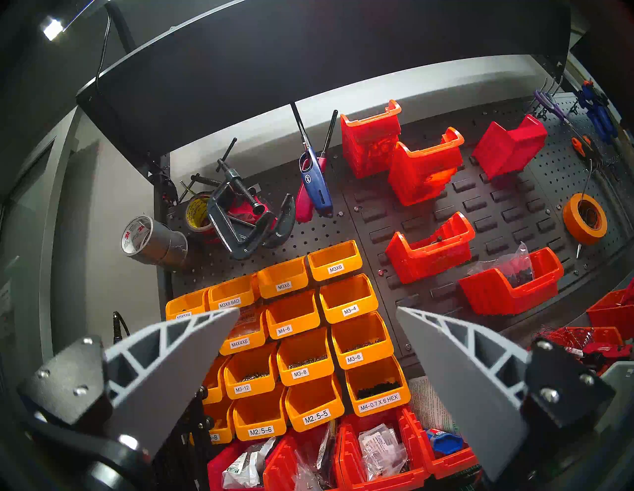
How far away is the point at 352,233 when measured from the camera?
522 mm

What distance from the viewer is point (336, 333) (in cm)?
44.6

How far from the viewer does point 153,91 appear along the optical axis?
47.6 cm

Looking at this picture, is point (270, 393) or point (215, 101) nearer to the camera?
point (270, 393)

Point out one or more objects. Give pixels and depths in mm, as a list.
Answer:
- orange wall bins [309, 343]: 456 mm

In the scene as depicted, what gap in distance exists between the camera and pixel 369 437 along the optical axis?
32.6cm

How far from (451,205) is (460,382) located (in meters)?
0.518

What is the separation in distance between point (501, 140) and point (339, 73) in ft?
1.377

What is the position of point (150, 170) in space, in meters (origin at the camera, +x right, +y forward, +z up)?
(-0.486, 0.645, 0.223)

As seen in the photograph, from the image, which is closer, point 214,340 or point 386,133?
point 214,340

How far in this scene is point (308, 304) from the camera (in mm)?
478

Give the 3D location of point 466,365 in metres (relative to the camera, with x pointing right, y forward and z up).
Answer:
(0.046, 0.067, -0.036)

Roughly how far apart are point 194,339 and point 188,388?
0.73 inches

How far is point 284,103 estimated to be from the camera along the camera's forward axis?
0.626 meters

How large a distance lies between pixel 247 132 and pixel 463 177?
69.0 cm

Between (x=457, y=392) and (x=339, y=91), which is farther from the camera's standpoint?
(x=339, y=91)

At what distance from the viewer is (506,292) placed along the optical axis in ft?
1.001

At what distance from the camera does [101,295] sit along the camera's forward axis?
719 mm
